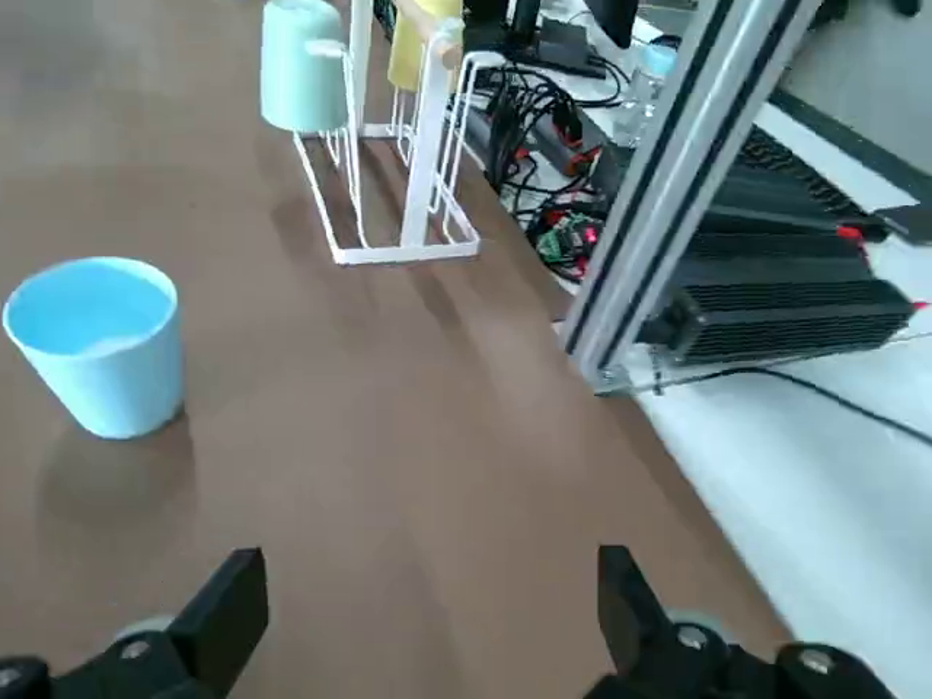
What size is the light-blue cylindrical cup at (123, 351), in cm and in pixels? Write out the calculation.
True span: about 10.2 cm
Edge pixels: (56, 265), (173, 415)
Span in the image = sqrt((173 - 56)^2 + (415 - 265)^2) = 190 px
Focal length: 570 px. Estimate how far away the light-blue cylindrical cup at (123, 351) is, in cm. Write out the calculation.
Distance = focal length * true span / span in the image = 570 * 10.2 / 190 = 30.6 cm
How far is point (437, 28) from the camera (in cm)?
38.1
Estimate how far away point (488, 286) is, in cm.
49.2
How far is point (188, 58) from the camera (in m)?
0.694
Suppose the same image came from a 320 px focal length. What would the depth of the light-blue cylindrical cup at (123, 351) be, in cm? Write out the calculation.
Distance = focal length * true span / span in the image = 320 * 10.2 / 190 = 17.2 cm
